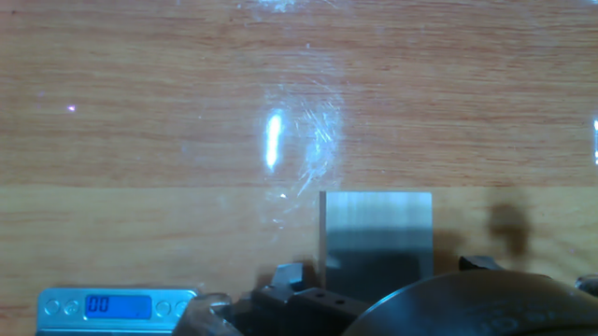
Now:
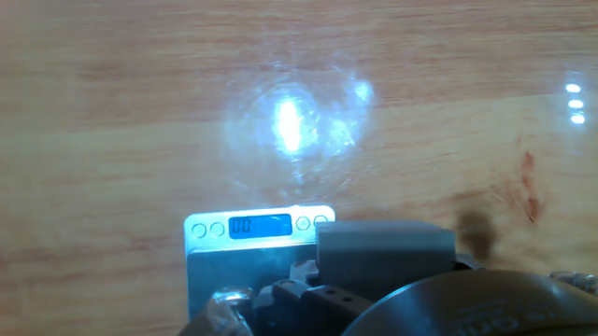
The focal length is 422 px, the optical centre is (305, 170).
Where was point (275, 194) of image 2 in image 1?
[143, 271]
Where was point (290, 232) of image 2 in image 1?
[149, 316]
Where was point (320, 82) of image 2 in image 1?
[203, 155]
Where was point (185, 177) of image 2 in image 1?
[50, 245]
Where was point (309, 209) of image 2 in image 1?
[172, 293]
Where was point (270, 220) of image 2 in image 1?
[129, 301]
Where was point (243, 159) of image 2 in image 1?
[113, 230]
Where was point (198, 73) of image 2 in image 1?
[76, 135]
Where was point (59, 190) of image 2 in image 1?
out of view
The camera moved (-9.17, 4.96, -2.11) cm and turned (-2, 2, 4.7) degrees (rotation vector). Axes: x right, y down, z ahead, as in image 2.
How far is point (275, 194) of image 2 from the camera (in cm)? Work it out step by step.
Match in image 1: (143, 271)
Lens distortion: small
With the camera's turn undone = (143, 271) rotated by (2, -2, -4.7) degrees = (136, 270)
Disparity in x = 136 − 275 = -139 px
Pixels from centre = 136 − 305 = -169 px
Depth = (focal length × move right − pixels from centre × move ahead) / disparity = (422 × (-9.17) − (-169) × (-2.11)) / (-139) = (-3869.74 − 356.59) / (-139) = -4226.33 / (-139) = 30.4 cm
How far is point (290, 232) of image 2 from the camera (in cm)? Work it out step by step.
Match in image 1: (149, 316)
Lens distortion: small
With the camera's turn undone = (149, 316) rotated by (2, -2, -4.7) degrees = (146, 314)
Disparity in x = 146 − 290 = -144 px
Pixels from centre = 146 − 305 = -159 px
Depth = (focal length × move right − pixels from centre × move ahead) / disparity = (422 × (-9.17) − (-159) × (-2.11)) / (-144) = (-3869.74 − 335.49) / (-144) = -4205.23 / (-144) = 29.2 cm
